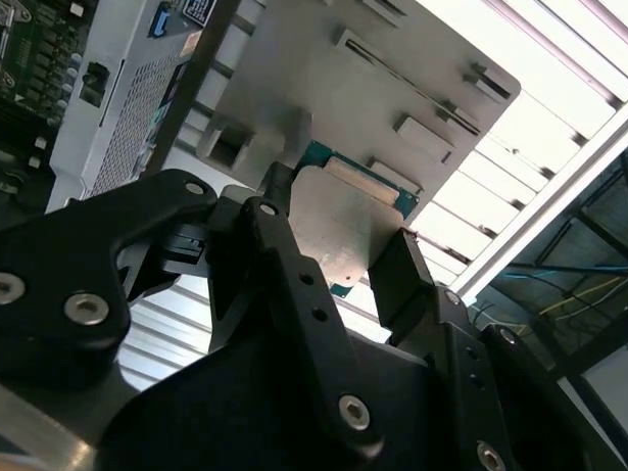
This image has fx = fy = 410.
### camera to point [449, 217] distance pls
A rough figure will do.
42 centimeters.

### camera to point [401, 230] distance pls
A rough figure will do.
15 centimeters.

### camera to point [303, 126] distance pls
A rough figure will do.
34 centimeters.

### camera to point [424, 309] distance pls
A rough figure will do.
12 centimeters.

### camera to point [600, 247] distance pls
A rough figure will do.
138 centimeters.

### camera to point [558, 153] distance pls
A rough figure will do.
38 centimeters.

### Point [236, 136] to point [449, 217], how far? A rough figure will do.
23 centimeters.

